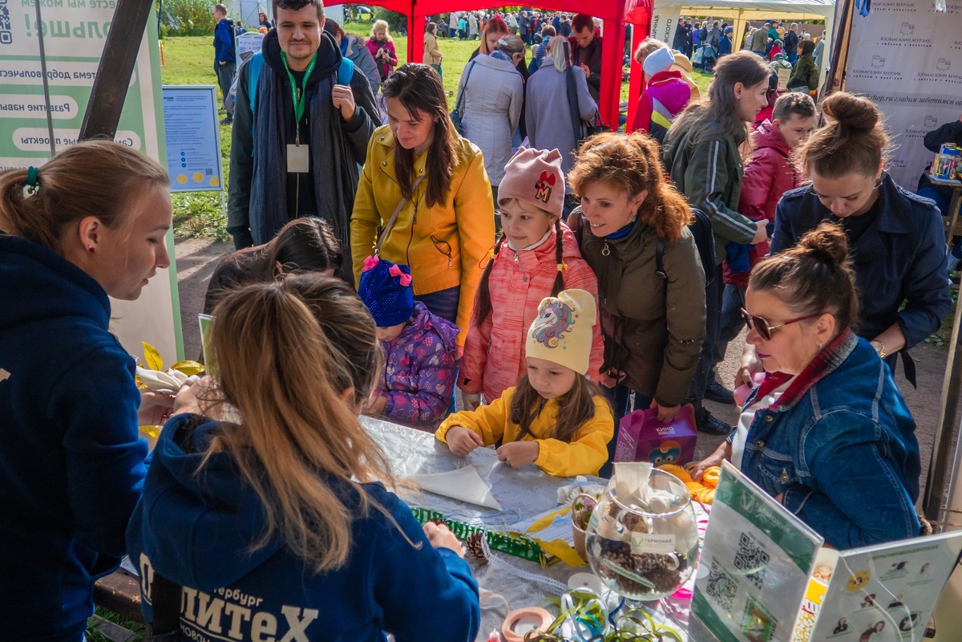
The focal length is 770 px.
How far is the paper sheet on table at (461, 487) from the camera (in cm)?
205.1
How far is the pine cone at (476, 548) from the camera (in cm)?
177.7
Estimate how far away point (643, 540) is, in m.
1.44
